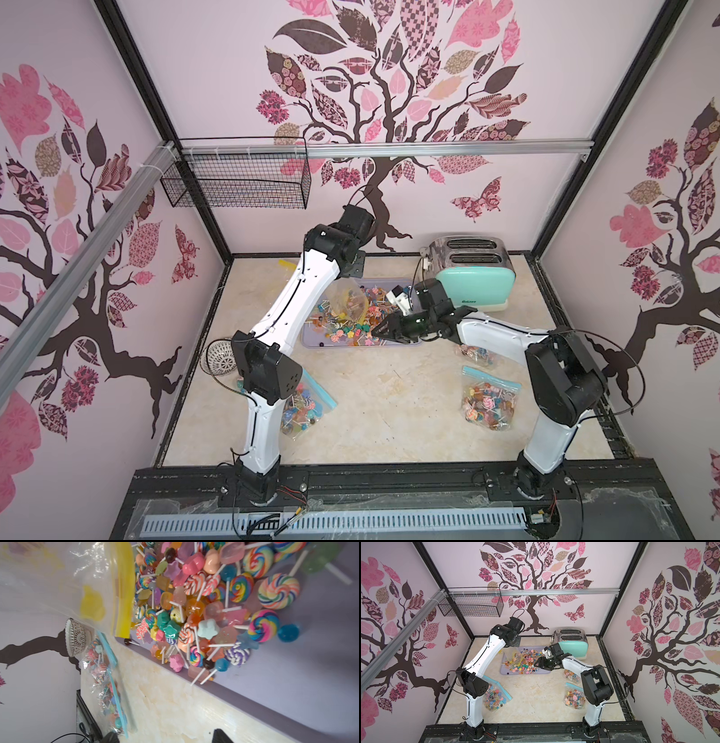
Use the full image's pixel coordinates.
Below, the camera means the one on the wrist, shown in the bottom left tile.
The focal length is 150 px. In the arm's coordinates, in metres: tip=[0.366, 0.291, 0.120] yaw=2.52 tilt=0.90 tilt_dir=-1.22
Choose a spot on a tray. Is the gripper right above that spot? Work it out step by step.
Tray: pixel (324, 688)
Where the gripper would land: (228, 707)
Offset right in the picture ≈ 0.071 m
Offset up in the picture ≈ 0.028 m
Picture right, in the arm's axes = (cos(yaw), sin(yaw)) = (cos(2.52), sin(2.52)) = (-0.813, 0.582)
Picture up, in the arm's axes = (-sin(yaw), cos(yaw)) = (-0.582, -0.813)
Move = offset right × picture right + offset up × picture up = 0.071 × (-0.813, 0.582) + 0.028 × (-0.582, -0.813) = (-0.074, 0.019) m
Goal = tip + move = (0.366, 0.291) + (-0.074, 0.019) = (0.292, 0.310) m
Distance to move = √((-0.074)² + 0.019²) = 0.076 m
Lined up (within 0.02 m)? 0.076 ≥ 0.02, so no
